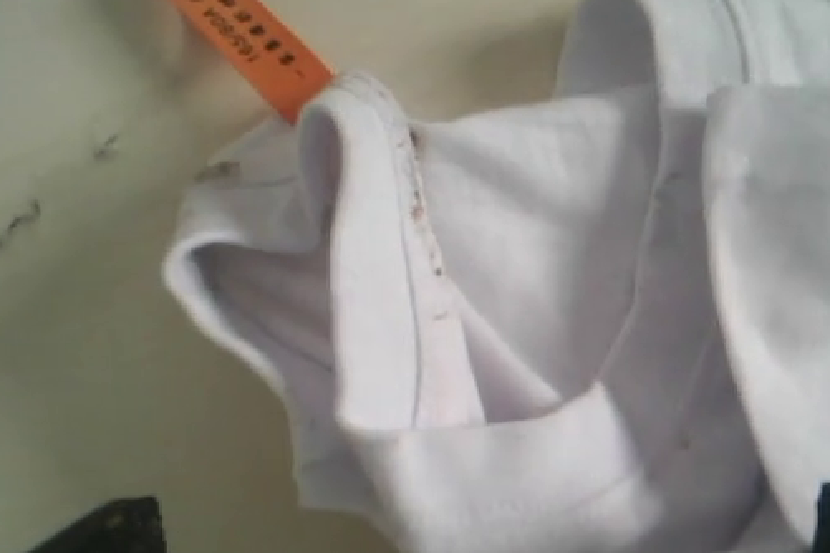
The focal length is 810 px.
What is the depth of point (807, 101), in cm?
15.5
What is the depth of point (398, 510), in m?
0.128
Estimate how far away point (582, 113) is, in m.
0.165
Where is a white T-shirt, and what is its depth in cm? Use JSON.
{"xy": [472, 307], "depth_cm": 15.8}
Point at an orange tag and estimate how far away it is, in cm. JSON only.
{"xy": [277, 63], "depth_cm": 16.6}
